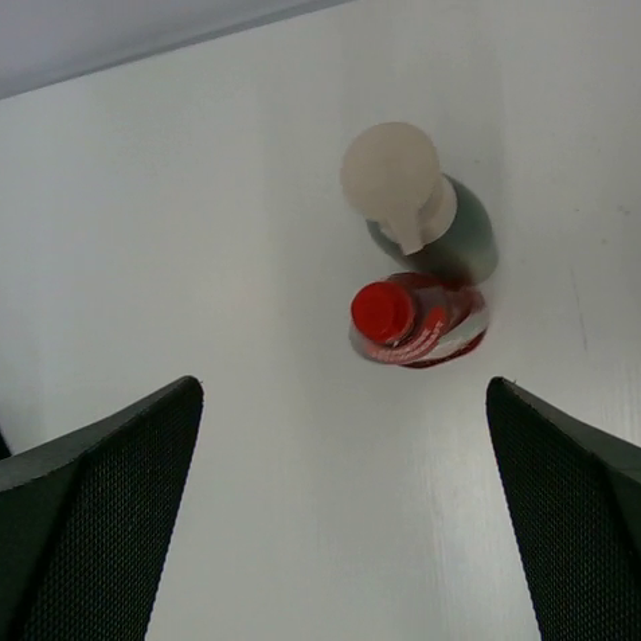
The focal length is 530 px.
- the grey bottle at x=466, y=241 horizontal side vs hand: right
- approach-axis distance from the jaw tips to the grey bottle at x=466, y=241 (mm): 158
